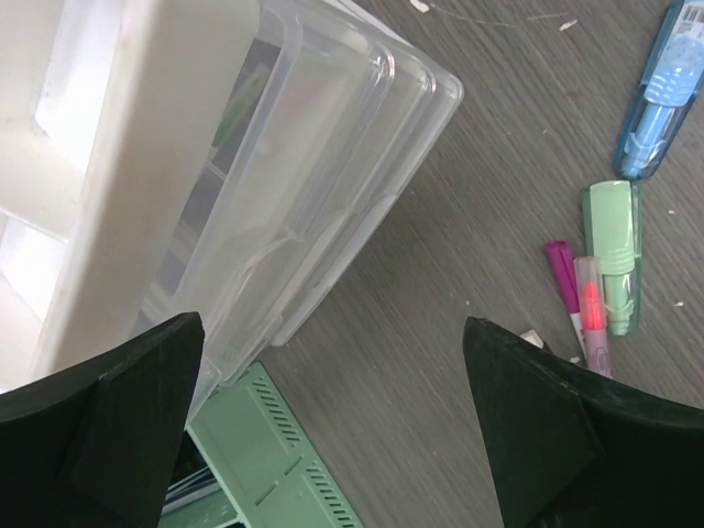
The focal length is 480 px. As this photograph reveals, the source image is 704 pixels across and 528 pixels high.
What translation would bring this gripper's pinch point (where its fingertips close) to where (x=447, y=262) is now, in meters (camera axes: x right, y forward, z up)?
(0.068, 0.158, 0.020)

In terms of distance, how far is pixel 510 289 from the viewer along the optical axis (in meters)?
0.293

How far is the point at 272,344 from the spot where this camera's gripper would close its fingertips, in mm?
246

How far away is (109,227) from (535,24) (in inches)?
9.68

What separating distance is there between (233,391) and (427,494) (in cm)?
16.4

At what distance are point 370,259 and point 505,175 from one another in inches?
4.10

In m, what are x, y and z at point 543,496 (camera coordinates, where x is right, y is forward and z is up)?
(0.037, 0.093, -0.045)

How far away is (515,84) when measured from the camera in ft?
0.878

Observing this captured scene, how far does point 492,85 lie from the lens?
0.896 feet

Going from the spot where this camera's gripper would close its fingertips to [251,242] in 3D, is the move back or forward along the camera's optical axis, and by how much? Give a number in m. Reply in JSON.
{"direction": "forward", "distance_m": 0.036}

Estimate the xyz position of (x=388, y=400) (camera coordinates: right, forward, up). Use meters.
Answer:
(0.027, 0.348, -0.100)

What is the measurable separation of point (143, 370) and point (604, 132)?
253 mm

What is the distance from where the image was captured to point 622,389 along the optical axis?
89 mm

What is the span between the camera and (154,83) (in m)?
0.098

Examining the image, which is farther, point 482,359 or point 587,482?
point 482,359

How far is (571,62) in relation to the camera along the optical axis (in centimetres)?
25.4

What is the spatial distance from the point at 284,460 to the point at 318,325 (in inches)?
4.24

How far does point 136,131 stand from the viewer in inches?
3.98

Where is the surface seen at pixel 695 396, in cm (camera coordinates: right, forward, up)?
(18.8, 26.2, -7.2)

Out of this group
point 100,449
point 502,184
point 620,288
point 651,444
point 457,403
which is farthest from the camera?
point 457,403

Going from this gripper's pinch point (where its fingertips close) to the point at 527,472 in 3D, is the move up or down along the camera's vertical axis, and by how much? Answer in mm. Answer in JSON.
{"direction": "down", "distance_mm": 25}

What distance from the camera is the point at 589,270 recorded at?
255 mm

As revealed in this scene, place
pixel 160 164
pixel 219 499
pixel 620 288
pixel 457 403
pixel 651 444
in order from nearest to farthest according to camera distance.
pixel 651 444, pixel 160 164, pixel 620 288, pixel 457 403, pixel 219 499

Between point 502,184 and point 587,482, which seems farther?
point 502,184

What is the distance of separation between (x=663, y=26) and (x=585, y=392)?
8.90 inches

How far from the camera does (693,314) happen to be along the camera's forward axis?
0.834 ft

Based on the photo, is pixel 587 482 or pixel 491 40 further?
pixel 491 40
